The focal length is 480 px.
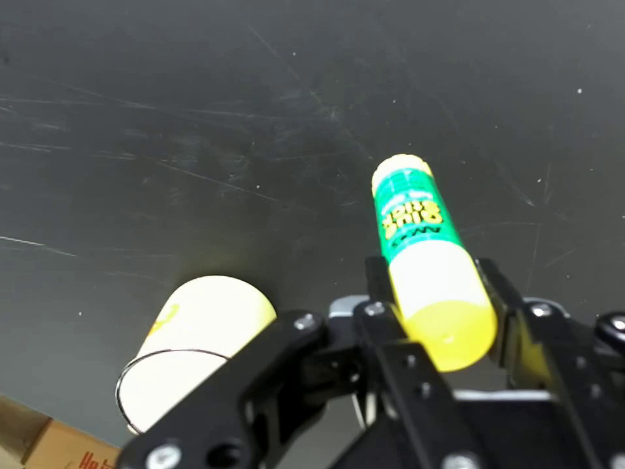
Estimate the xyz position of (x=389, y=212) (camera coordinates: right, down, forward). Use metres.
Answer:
(0.031, -0.009, 0.189)

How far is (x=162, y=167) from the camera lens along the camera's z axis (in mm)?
320

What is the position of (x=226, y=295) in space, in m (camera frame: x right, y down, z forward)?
(-0.059, 0.042, 0.335)

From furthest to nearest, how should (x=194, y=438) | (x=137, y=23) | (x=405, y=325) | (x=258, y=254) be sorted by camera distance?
(x=258, y=254)
(x=137, y=23)
(x=405, y=325)
(x=194, y=438)

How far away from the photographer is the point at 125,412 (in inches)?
12.19

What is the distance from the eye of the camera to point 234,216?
0.336 metres

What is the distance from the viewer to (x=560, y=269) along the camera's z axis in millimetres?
343

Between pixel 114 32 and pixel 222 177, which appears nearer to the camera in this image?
pixel 114 32

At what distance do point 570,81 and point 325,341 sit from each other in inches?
9.85

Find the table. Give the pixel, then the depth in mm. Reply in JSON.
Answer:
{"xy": [612, 162], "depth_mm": 301}

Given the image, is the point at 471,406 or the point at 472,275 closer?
the point at 471,406

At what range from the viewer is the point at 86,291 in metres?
0.374

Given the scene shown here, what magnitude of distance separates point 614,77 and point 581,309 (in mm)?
178

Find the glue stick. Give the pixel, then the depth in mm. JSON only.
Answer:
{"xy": [424, 256], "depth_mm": 153}

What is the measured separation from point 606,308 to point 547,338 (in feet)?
1.005

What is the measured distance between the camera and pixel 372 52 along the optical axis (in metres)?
0.278

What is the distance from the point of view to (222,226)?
1.114 feet

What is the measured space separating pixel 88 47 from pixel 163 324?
172 mm

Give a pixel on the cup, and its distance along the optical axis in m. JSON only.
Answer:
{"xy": [208, 322], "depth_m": 0.306}

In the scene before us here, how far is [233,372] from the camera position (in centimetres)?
10.1
